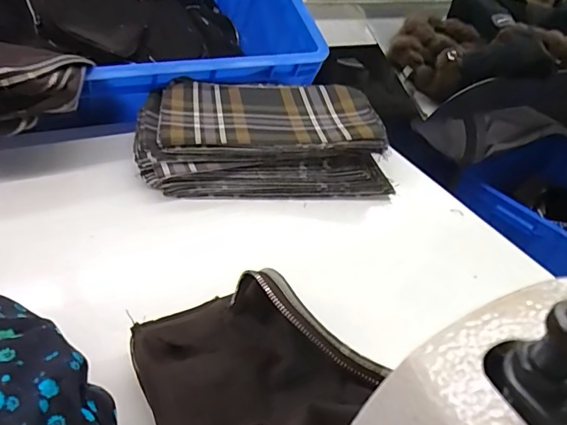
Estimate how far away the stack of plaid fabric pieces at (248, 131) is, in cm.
55.7
